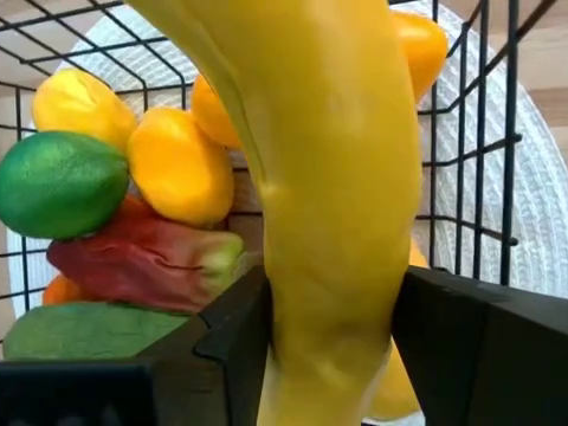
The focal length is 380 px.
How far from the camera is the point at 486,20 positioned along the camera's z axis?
142 mm

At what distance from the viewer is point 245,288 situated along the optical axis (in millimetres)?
87

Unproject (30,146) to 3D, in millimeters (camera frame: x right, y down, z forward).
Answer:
(-110, -29, 167)

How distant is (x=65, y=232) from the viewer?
18.0 cm

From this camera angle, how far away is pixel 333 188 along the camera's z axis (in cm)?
7.8

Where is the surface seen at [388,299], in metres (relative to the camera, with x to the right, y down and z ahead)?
(0.025, 0.021, 0.091)

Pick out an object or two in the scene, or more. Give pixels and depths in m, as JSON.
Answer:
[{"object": "banana", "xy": [328, 178], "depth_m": 0.078}]

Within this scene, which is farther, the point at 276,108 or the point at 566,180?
the point at 566,180

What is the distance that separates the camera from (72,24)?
0.276 metres

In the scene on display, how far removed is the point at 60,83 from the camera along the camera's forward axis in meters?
0.211

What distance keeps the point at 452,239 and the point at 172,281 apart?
0.136m

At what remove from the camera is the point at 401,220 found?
8.4 cm

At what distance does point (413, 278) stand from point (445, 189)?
0.378 ft

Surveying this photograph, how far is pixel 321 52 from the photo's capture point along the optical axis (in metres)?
0.069

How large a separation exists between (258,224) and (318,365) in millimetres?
130

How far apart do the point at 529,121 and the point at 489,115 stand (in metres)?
0.017

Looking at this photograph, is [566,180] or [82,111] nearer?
[566,180]

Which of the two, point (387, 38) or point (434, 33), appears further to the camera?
point (434, 33)
